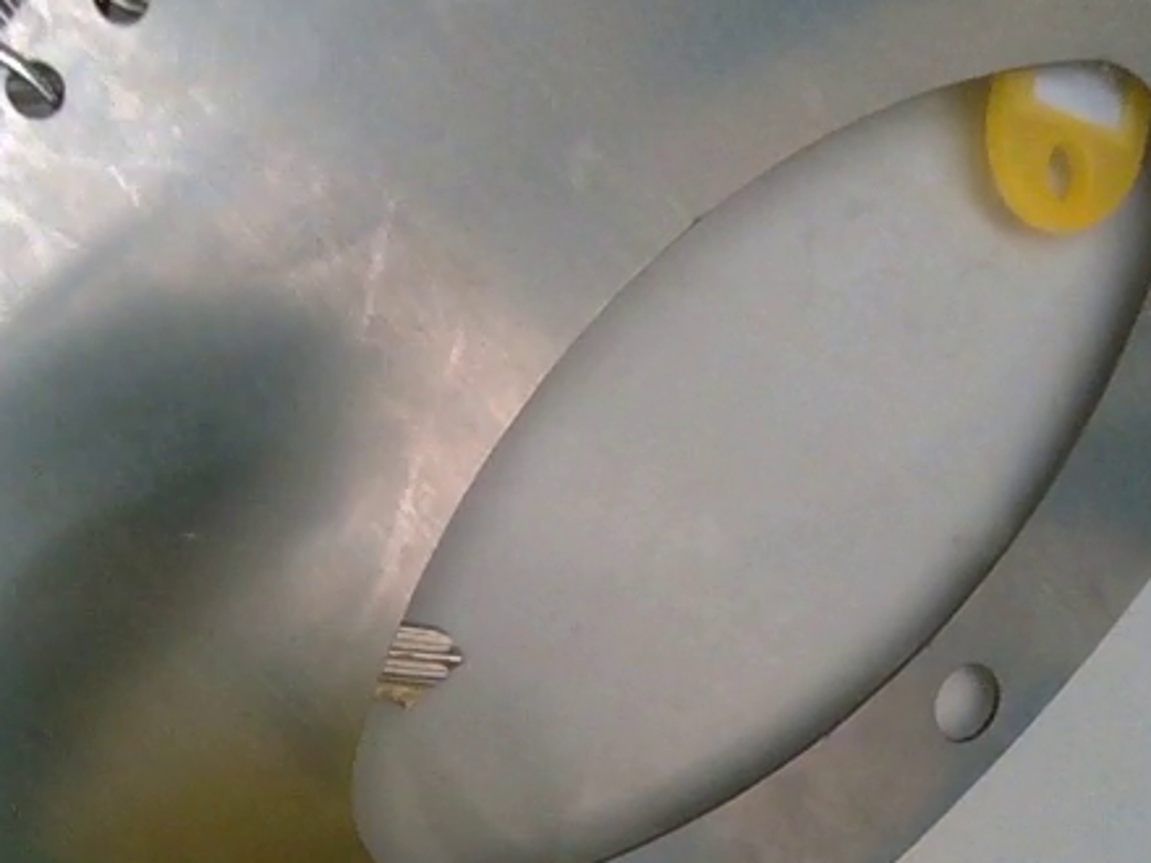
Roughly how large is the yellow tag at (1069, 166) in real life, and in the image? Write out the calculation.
Real size ≈ 1.7 cm
Endpoints: (1069, 66), (1069, 234)
Size in the image = 234 − 66 = 168 px
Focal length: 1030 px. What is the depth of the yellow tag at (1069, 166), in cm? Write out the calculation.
Distance = focal length × real size / size in the image = 1030 × 1.7 / 168 = 10.4 cm
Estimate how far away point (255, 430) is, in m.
0.09
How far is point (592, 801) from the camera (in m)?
0.11
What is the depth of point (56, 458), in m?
0.09
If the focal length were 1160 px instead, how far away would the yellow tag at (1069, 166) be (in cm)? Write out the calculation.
Distance = focal length × real size / size in the image = 1160 × 1.7 / 168 = 11.7 cm
